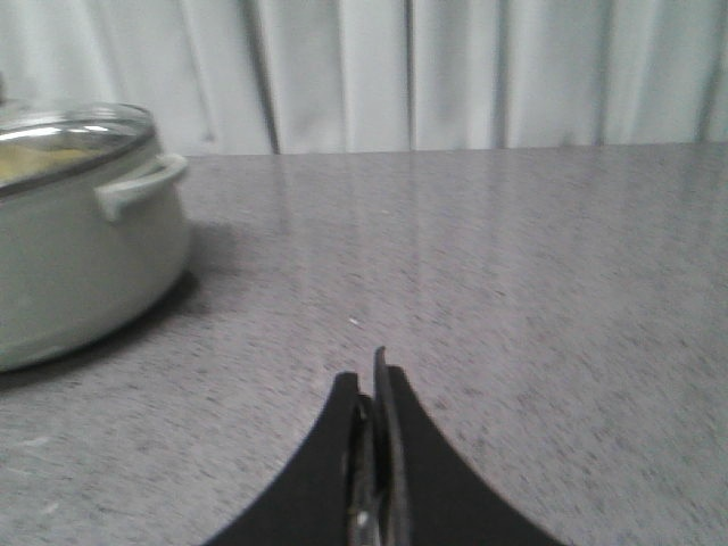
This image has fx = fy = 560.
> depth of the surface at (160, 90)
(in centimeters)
The surface at (160, 90) sits about 78.4 centimeters away.
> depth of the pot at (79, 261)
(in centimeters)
The pot at (79, 261) sits about 37.6 centimeters away.
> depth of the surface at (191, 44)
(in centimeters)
The surface at (191, 44) sits about 74.2 centimeters away.
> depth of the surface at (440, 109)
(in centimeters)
The surface at (440, 109) sits about 73.8 centimeters away.
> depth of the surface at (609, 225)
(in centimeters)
The surface at (609, 225) sits about 52.6 centimeters away.
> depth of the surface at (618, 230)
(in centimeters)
The surface at (618, 230) sits about 51.8 centimeters away.
